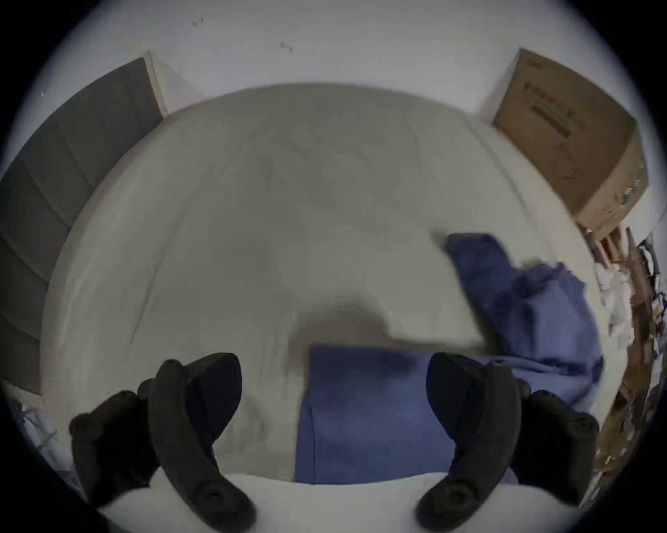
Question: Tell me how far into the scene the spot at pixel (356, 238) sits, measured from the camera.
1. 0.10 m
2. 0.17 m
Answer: 2

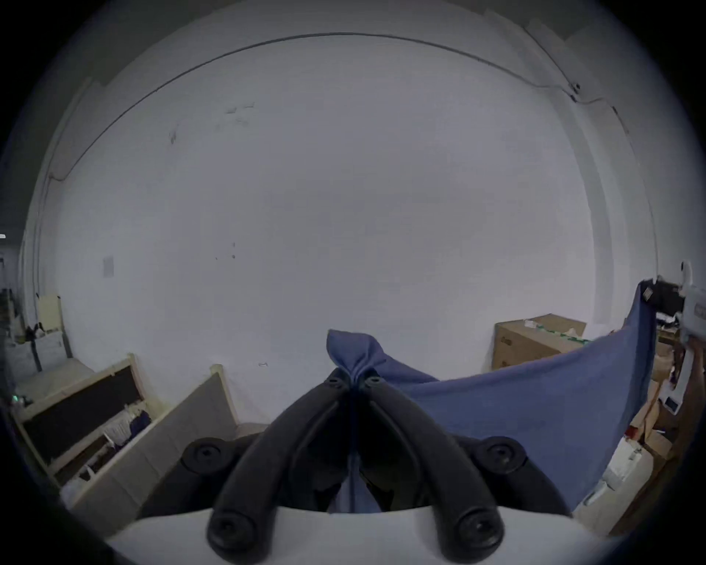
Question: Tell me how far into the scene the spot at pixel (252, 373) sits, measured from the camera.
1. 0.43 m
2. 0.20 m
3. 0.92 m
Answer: 3

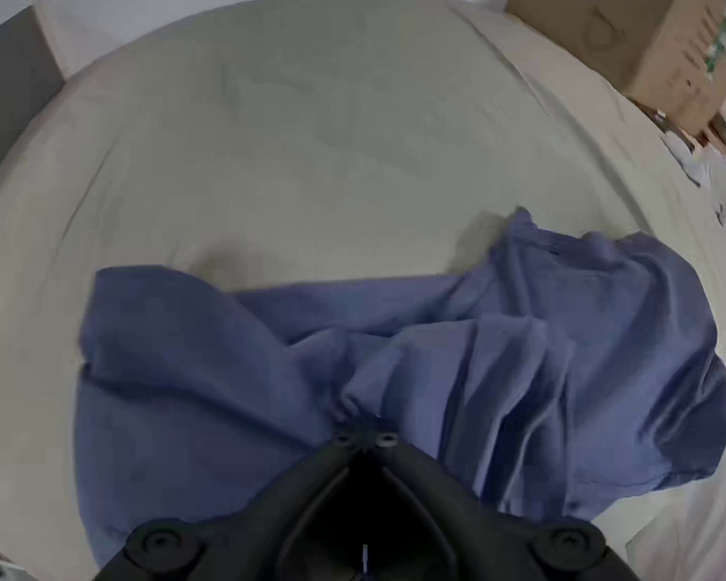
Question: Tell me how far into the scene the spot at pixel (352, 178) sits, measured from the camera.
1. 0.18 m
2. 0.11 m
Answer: 1

